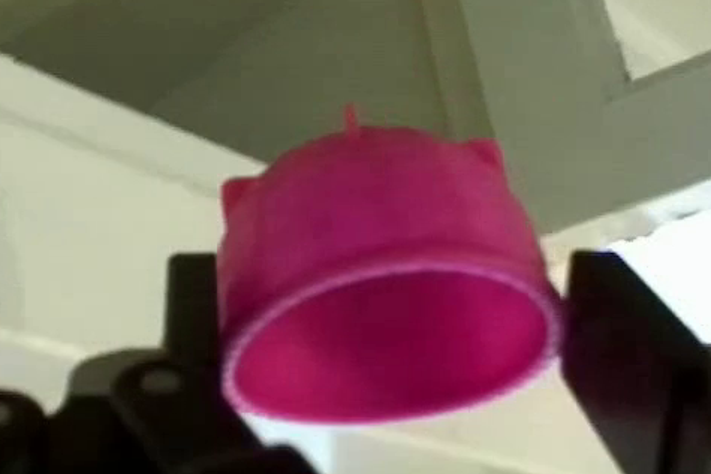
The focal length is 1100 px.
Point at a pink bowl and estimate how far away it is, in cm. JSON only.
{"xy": [389, 301], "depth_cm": 19.4}
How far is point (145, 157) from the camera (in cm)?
33.6
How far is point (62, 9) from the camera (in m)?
0.72
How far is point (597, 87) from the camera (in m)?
0.47
